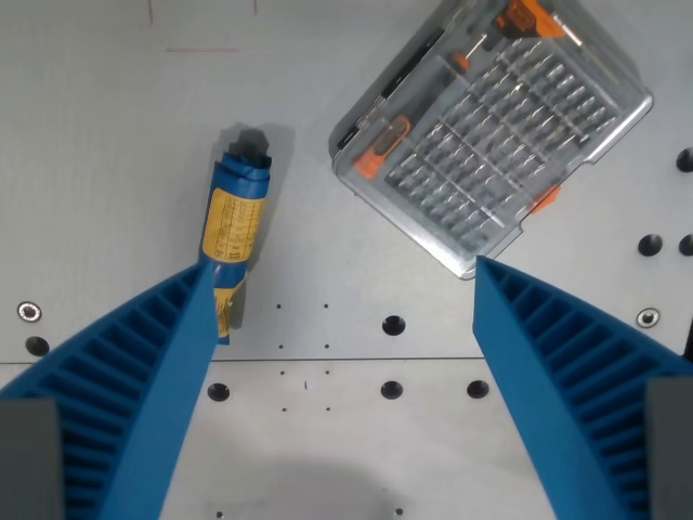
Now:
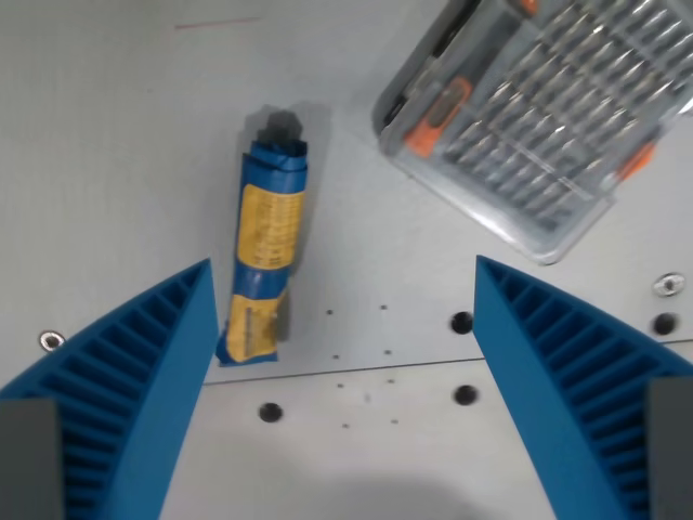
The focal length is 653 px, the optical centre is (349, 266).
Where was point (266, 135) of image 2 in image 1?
[237, 148]
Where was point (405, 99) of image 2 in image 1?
[357, 129]
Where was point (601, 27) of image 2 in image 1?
[520, 85]
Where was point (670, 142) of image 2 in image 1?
[575, 186]
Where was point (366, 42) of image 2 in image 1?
[328, 78]
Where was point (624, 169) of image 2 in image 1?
[533, 204]
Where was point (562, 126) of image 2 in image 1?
[485, 164]
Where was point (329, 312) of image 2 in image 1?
[279, 306]
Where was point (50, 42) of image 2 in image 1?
[55, 50]
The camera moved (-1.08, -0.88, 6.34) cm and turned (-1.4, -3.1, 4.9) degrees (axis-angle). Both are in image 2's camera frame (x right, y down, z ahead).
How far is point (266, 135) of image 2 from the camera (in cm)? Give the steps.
Same point in image 1: (237, 148)
Lens distortion: small
Without the rotation = (237, 148) rotated by (1.4, 3.1, -4.9) degrees = (262, 141)
Shift in y = 141 - 135 = 6 px, too small to triangulate
Depth by eye ≈ 38.0 cm
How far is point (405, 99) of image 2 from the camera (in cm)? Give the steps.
Same point in image 1: (357, 129)
Lens distortion: small
Without the rotation = (357, 129) rotated by (1.4, 3.1, -4.9) degrees = (380, 110)
Shift in x = 380 - 405 = -25 px
Pixels from centre = 380 - 349 = 31 px
Depth = (focal length * move right - pixels from centre * move ahead) / shift = (653 * (-1.08) - 31 * 6.34) / (-25) = (-705.24 - 196.54) / (-25) = -901.78 / (-25) = 36.1 cm
